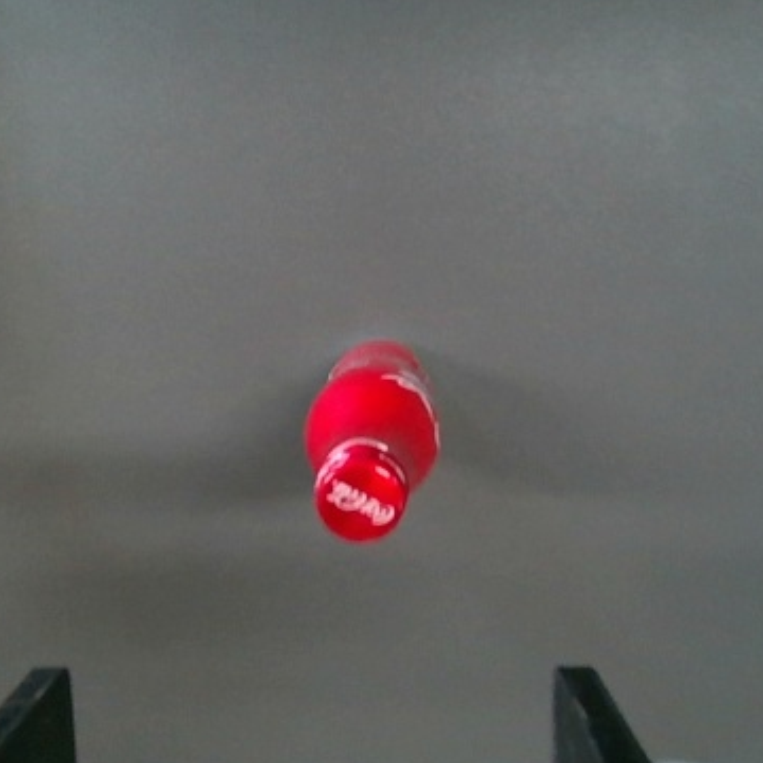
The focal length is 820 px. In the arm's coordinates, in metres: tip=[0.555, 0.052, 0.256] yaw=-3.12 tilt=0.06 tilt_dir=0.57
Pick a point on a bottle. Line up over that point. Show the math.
Bottle: pixel (367, 458)
Going straight down, the gripper lands at: (365, 424)
Gap right in the picture ≈ 0.010 m
Gap up in the picture ≈ 0.026 m (measured in the arm's xy plane; from this camera angle, the point appears below the landing spot)
Picture right, in the arm's axes = (cos(yaw), sin(yaw)) = (cos(-3.12), sin(-3.12)) = (-1.000, -0.022)
Picture up, in the arm's axes = (-sin(yaw), cos(yaw)) = (0.022, -1.000)
Move = gap right × picture right + gap up × picture up = 0.010 × (-1.000, -0.022) + 0.026 × (0.022, -1.000) = (-0.009, -0.026) m
Target = tip + move = (0.555, 0.052) + (-0.009, -0.026) = (0.546, 0.026) m
Distance to move = √((-0.009)² + (-0.026)²) = 0.028 m
Lined up already (within 0.02 m)? 0.028 ≥ 0.02, so no
